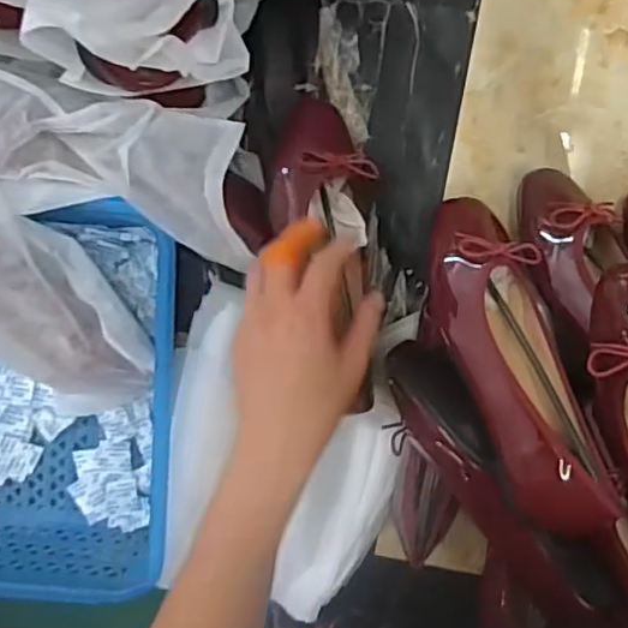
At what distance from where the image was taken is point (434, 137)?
588 millimetres

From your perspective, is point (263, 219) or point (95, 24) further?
point (263, 219)

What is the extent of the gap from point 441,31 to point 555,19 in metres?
0.094

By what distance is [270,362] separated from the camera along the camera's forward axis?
0.421 meters

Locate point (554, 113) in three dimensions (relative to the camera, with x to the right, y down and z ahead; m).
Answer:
(0.200, -0.166, 0.545)

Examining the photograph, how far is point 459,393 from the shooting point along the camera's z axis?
1.615 feet

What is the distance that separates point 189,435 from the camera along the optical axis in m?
0.605

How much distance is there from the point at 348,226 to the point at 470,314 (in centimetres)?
13.7

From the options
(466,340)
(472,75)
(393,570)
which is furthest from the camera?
(393,570)

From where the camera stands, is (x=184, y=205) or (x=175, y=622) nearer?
(x=175, y=622)

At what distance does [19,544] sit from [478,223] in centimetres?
49.0

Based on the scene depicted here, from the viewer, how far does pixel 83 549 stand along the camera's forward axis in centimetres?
66.5

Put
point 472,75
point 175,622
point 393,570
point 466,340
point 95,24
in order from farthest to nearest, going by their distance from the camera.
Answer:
point 393,570
point 472,75
point 466,340
point 95,24
point 175,622

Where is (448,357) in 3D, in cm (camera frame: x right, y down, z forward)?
(10.2, 3.1, 50.0)

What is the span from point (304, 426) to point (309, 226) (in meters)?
0.132

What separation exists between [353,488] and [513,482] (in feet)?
0.553

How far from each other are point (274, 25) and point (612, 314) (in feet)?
1.222

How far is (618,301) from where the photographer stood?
0.436 m

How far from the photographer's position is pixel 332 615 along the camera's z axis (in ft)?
2.172

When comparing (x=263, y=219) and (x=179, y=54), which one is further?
(x=263, y=219)

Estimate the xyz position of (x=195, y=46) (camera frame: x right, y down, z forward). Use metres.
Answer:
(-0.076, -0.185, 0.499)

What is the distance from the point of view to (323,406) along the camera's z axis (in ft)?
1.374

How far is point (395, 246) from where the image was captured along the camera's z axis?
61.0 centimetres
